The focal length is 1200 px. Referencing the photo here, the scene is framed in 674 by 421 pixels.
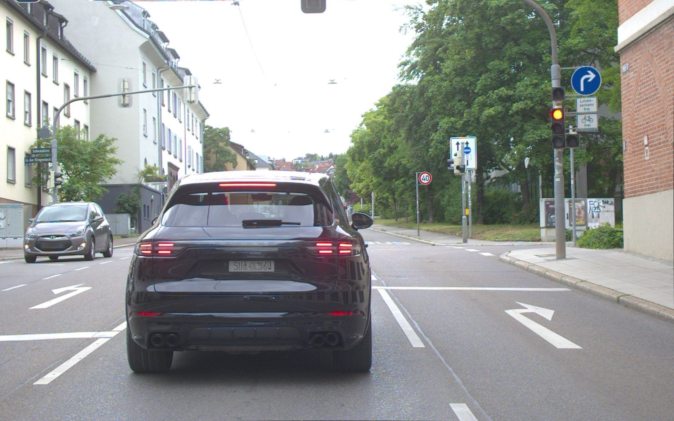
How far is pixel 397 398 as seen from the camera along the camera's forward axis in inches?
349

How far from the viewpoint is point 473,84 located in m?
48.4

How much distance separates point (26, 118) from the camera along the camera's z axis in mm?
54976

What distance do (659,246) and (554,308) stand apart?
25.4 feet

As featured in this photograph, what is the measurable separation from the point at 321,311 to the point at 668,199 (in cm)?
1458

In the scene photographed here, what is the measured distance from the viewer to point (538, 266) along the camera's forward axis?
23299 mm

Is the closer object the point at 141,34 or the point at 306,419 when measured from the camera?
the point at 306,419

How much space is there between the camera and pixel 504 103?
46597 mm

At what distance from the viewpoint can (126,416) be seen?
8.16 meters

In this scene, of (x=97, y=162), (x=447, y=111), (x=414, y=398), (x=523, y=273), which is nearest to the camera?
(x=414, y=398)

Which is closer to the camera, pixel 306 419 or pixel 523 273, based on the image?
pixel 306 419

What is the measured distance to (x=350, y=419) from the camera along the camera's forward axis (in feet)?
26.7

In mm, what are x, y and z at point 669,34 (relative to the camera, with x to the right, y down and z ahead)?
(6121, -3121, 21955)

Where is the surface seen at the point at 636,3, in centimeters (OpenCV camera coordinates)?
(606, -404, 2413)

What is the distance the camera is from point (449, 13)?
5028cm

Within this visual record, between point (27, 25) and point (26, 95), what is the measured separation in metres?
3.37

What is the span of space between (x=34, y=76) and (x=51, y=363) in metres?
48.0

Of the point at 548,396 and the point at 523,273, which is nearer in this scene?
the point at 548,396

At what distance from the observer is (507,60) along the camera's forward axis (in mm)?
46892

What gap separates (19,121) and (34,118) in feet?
9.39

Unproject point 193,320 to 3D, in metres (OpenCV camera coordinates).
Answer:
(-1.05, 0.85, 9.02)

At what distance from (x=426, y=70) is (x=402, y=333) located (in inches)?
1810

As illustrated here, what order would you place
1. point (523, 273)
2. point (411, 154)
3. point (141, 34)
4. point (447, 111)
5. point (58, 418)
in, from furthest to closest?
1. point (141, 34)
2. point (411, 154)
3. point (447, 111)
4. point (523, 273)
5. point (58, 418)
